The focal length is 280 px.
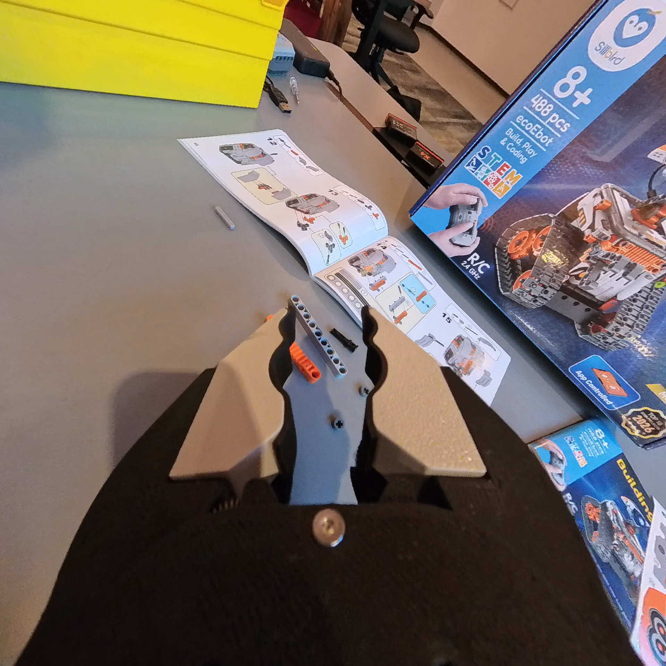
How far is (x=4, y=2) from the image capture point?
0.598ft

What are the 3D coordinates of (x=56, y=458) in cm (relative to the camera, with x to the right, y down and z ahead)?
(-12.4, 5.6, 12.5)

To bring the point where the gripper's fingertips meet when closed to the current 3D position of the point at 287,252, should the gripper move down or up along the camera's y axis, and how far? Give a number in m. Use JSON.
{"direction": "up", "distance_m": 0.057}

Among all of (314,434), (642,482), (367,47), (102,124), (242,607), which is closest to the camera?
(242,607)

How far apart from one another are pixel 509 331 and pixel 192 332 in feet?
1.045

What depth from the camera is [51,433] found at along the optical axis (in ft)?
0.422

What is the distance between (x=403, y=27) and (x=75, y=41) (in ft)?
10.127

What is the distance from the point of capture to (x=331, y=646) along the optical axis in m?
0.038

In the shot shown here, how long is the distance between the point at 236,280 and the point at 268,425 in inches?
6.26

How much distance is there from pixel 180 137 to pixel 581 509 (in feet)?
1.548

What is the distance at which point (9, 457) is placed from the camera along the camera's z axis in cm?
12.0

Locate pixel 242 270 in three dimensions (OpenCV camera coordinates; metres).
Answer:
(-0.070, -0.048, 0.215)

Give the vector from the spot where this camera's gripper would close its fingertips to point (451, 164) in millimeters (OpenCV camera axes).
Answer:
(119, -154, 125)

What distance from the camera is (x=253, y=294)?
20.8 centimetres

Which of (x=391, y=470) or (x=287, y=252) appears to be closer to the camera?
(x=391, y=470)

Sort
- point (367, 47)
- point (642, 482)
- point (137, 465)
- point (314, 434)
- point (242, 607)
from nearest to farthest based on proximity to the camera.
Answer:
point (242, 607) → point (137, 465) → point (314, 434) → point (642, 482) → point (367, 47)

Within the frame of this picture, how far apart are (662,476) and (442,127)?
3.704 meters

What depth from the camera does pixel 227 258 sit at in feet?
0.706

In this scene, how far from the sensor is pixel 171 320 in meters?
0.175

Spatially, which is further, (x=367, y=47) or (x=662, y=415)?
(x=367, y=47)

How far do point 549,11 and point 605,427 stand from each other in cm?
664.5

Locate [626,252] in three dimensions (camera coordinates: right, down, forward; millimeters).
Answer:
(245, -68, 233)

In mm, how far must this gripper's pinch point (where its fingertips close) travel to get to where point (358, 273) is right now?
108

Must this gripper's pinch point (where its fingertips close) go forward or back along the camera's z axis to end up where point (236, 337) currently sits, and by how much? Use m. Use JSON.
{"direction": "forward", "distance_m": 0.033}

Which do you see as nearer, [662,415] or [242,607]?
[242,607]

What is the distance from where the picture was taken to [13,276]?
0.154 m

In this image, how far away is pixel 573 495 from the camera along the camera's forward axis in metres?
0.226
